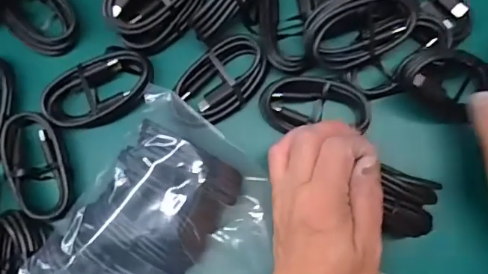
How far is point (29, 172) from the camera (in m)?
0.301
